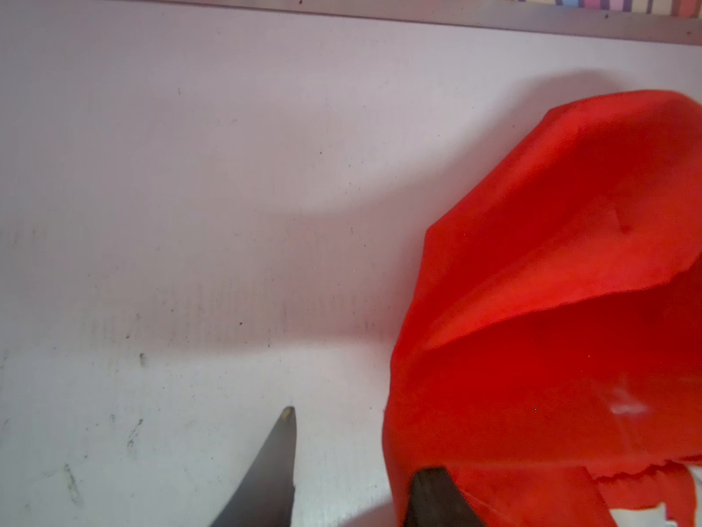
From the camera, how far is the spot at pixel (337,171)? It's about 15.2 cm away.
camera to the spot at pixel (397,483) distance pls It's about 8.6 cm away.
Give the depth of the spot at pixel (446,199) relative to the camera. 16.0 cm from the camera.
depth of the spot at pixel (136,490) The spot at pixel (136,490) sits about 12.4 cm away.
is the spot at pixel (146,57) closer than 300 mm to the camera yes
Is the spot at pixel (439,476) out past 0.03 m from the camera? yes
